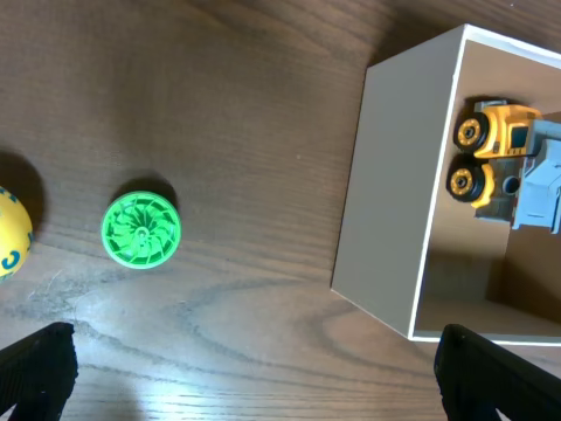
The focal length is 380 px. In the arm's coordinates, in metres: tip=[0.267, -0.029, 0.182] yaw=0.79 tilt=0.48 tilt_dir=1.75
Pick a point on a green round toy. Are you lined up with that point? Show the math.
Green round toy: at (139, 229)
Spot straight below the gripper: (176, 243)
Error right in the image ≈ -0.025 m
Error up in the image ≈ 0.011 m
Image right, in the arm's axes = (cos(yaw), sin(yaw)) = (cos(0.79), sin(0.79)) = (0.704, 0.710)
Image up, in the arm's axes = (-sin(yaw), cos(yaw)) = (-0.710, 0.704)
Move = error right × image right + error up × image up = -0.025 × (0.704, 0.710) + 0.011 × (-0.710, 0.704) = (-0.025, -0.010) m
Target = tip + move = (0.267, -0.029) + (-0.025, -0.010) = (0.242, -0.039) m
Distance to move = √((-0.025)² + (-0.010)²) = 0.027 m
Lined up (within 0.02 m)? 0.027 ≥ 0.02, so no
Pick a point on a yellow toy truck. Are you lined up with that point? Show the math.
Yellow toy truck: at (519, 164)
Spot straight below the gripper: (176, 243)
Error right in the image ≈ 0.255 m
Error up in the image ≈ 0.060 m
Image right, in the arm's axes = (cos(yaw), sin(yaw)) = (cos(0.79), sin(0.79)) = (0.704, 0.710)
Image up, in the arm's axes = (-sin(yaw), cos(yaw)) = (-0.710, 0.704)
Move = error right × image right + error up × image up = 0.255 × (0.704, 0.710) + 0.060 × (-0.710, 0.704) = (0.137, 0.223) m
Target = tip + move = (0.267, -0.029) + (0.137, 0.223) = (0.404, 0.194) m
Distance to move = √(0.137² + 0.223²) = 0.262 m
Lined up (within 0.02 m)? 0.262 ≥ 0.02, so no
